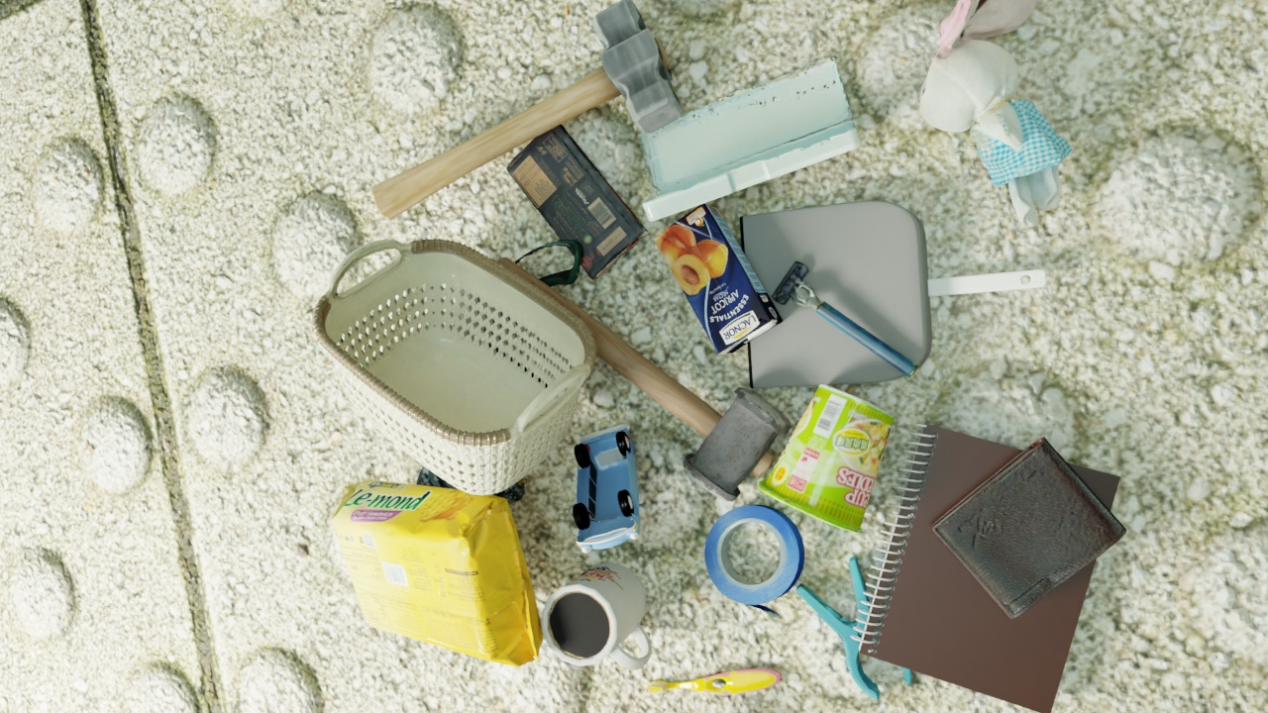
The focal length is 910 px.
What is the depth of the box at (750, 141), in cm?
82.7
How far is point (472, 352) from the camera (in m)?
0.768
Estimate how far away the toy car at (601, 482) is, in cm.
84.5
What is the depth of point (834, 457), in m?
0.750
